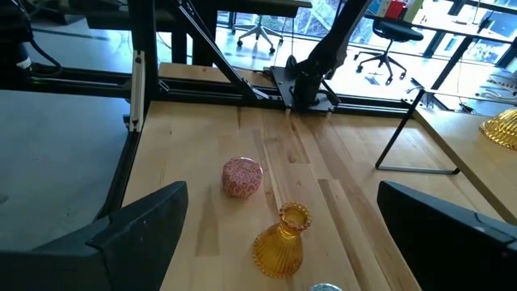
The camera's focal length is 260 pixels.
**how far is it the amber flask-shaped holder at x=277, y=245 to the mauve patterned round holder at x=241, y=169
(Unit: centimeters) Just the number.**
13.5

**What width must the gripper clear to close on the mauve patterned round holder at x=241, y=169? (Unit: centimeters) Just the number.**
6.0

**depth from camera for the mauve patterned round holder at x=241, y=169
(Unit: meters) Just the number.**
0.412

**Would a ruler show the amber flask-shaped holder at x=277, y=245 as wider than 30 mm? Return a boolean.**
True

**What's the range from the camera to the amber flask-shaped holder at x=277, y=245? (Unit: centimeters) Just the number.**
32.3

